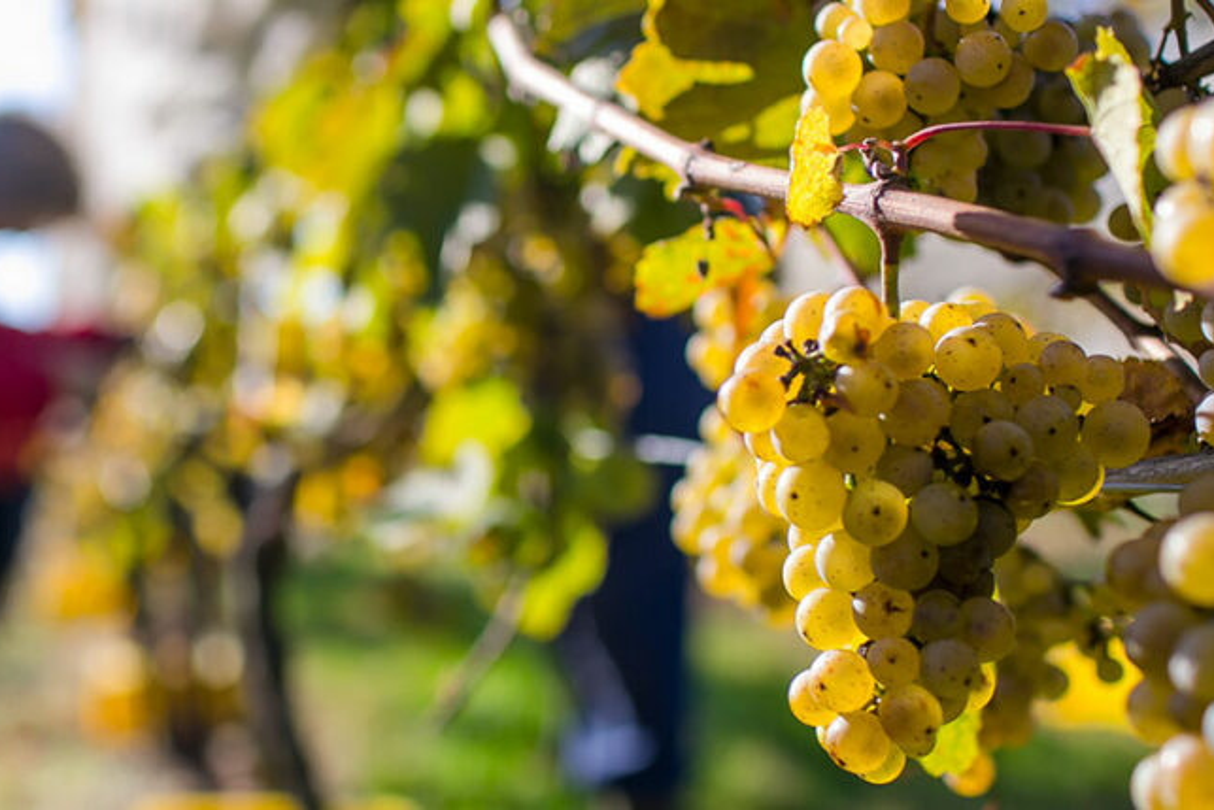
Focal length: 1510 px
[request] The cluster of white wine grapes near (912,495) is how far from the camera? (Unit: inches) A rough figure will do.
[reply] ~13 in
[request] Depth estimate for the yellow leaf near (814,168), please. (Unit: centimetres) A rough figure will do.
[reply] ~36 cm
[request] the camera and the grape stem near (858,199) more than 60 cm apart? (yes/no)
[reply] no
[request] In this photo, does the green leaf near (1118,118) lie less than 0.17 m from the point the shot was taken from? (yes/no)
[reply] no
